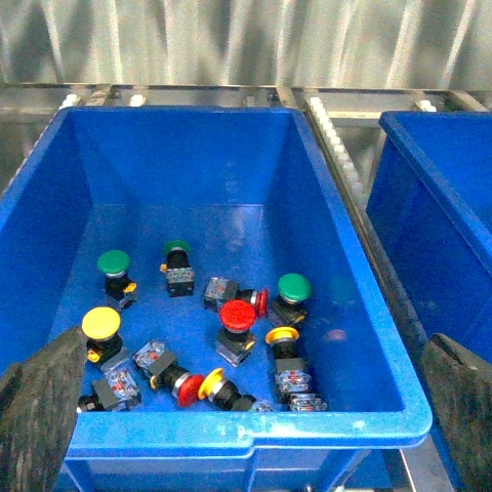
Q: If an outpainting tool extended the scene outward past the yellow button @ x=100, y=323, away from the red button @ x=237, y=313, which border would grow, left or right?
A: left
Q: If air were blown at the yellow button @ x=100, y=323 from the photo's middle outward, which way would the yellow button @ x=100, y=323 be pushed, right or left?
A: left
